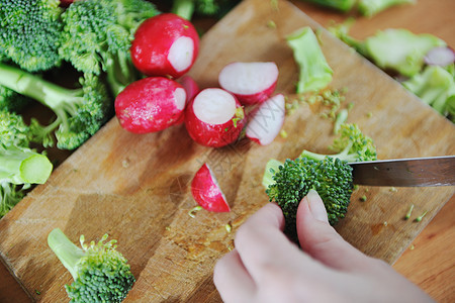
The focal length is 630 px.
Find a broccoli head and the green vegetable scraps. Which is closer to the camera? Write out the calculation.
Broccoli head: pixel (307, 180), depth ≈ 29.9 cm
Green vegetable scraps: pixel (309, 61), depth ≈ 35.2 cm
Comparison: 29.9 < 35.2
Answer: broccoli head
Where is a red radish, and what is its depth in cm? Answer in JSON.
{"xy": [150, 104], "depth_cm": 31.8}
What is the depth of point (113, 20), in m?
0.324
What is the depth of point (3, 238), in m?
0.316
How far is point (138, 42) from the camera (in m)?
0.329
